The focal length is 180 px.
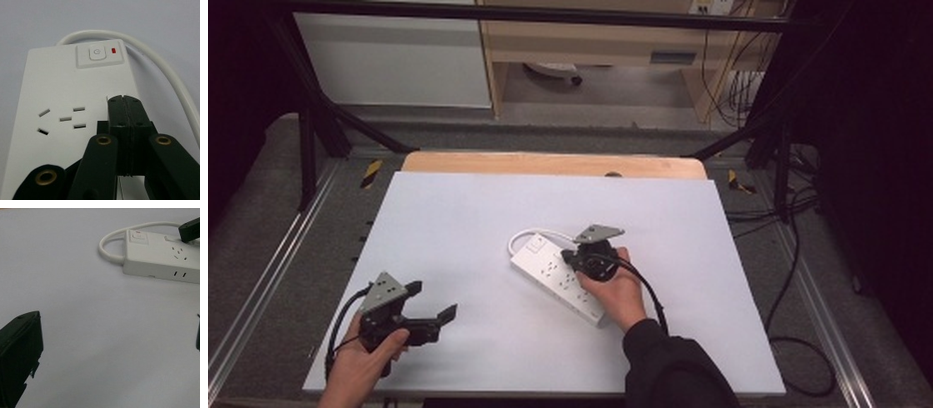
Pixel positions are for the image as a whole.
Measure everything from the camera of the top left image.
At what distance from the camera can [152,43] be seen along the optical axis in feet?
0.628

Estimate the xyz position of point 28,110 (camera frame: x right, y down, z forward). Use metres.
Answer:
(-0.048, 0.007, 0.123)

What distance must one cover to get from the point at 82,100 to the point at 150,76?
7.6 cm

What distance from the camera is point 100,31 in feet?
0.626

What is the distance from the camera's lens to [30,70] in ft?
0.478

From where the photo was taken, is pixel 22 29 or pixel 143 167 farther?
pixel 22 29

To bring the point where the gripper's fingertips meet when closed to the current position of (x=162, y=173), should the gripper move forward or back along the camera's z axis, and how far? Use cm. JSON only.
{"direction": "back", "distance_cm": 5.4}

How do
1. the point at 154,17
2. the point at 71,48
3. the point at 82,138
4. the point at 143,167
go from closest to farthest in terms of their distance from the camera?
the point at 143,167 → the point at 82,138 → the point at 71,48 → the point at 154,17

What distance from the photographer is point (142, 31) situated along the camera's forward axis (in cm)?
20.5

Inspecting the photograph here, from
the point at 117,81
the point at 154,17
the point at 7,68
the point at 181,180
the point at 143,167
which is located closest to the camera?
the point at 181,180

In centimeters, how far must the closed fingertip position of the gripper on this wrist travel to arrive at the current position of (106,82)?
2.8

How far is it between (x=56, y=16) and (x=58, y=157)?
0.196 metres

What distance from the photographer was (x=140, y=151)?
0.075 m

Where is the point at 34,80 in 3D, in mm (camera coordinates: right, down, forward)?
(-49, -15, 139)

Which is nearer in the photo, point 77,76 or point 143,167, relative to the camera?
point 143,167

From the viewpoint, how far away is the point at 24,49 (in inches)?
7.86

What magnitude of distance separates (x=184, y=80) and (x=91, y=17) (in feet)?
0.462

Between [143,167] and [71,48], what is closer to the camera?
[143,167]

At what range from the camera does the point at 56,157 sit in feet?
0.338

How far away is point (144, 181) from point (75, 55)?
11.2 cm

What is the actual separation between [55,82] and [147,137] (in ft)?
0.281

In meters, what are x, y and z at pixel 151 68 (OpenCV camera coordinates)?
(0.050, -0.030, 0.172)

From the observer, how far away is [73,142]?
10.7 centimetres

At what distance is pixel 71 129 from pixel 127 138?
0.048 m

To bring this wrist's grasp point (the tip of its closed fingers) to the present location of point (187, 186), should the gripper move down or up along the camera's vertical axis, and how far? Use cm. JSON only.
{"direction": "down", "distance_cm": 1.7}

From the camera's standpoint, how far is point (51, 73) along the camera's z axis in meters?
0.142

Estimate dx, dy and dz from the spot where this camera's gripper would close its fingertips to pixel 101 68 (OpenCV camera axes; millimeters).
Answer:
(-12, -31, 28)
